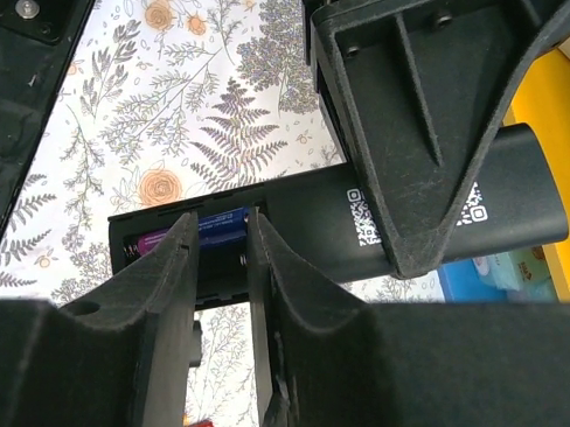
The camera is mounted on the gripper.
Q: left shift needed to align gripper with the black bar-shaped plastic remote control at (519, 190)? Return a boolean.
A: False
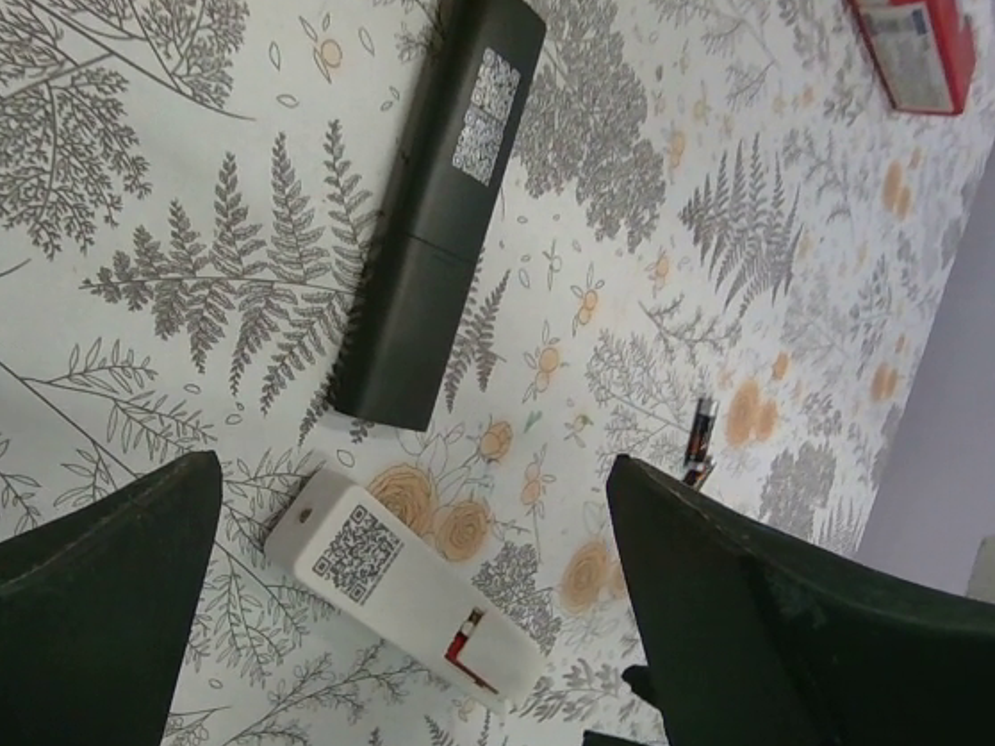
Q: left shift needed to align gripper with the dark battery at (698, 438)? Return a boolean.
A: False
